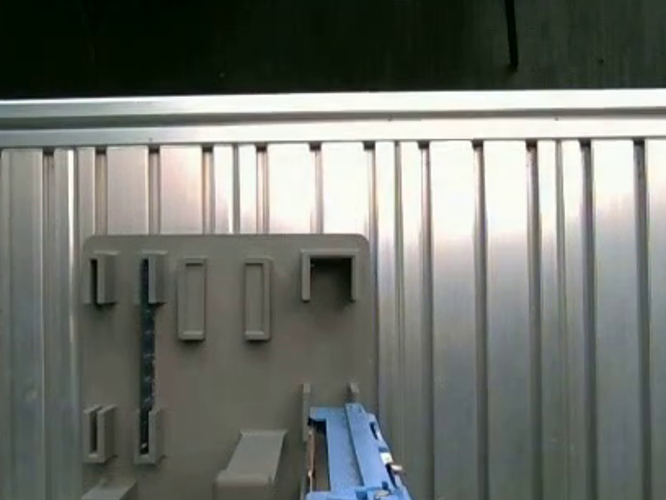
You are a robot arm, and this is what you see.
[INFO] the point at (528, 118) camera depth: 19 inches
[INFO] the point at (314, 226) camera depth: 19 inches
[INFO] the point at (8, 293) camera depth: 18 inches
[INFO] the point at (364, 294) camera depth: 18 inches
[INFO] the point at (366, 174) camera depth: 19 inches
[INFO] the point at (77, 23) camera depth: 51 inches
